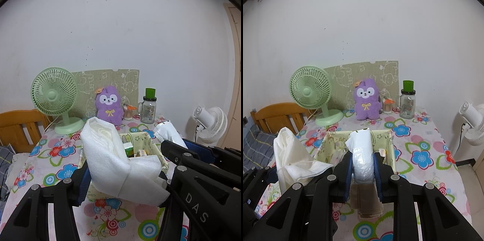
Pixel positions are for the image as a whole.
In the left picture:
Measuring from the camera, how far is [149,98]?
563mm

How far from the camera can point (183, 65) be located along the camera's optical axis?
2.094 feet

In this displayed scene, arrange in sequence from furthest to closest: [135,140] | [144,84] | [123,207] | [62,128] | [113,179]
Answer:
[144,84]
[62,128]
[135,140]
[123,207]
[113,179]

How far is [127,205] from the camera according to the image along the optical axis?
224 mm

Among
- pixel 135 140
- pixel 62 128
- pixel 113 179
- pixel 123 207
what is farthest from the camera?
pixel 62 128

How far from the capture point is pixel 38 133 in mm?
666

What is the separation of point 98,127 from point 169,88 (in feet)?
2.410

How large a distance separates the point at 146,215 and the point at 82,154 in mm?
219

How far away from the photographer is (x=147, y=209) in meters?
0.209

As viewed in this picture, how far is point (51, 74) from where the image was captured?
1.201 feet

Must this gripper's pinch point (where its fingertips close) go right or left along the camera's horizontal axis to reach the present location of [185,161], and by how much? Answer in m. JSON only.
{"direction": "right", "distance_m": 0.054}

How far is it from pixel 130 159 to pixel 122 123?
539 mm

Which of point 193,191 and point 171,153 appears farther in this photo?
point 171,153

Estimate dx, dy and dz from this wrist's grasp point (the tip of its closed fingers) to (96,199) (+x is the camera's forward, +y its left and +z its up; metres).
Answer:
(0.109, 0.057, -0.156)

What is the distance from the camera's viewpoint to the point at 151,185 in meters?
0.062

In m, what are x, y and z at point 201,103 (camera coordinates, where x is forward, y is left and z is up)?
(0.782, -0.682, 0.154)

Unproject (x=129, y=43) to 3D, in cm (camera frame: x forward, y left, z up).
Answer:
(55.1, -5.5, 44.7)

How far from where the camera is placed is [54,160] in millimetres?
354

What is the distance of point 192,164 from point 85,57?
67.0cm

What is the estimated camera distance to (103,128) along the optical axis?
9.4 centimetres

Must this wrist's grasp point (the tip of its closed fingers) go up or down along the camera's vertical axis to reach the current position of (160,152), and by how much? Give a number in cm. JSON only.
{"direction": "down", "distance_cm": 3.3}

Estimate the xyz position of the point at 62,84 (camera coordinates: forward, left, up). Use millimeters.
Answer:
(398, 228, 146)

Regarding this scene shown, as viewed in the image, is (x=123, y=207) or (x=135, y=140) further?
(x=135, y=140)

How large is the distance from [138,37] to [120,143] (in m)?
0.690

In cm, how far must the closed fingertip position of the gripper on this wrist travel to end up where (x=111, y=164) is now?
5.8

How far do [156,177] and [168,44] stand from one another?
2.573 ft
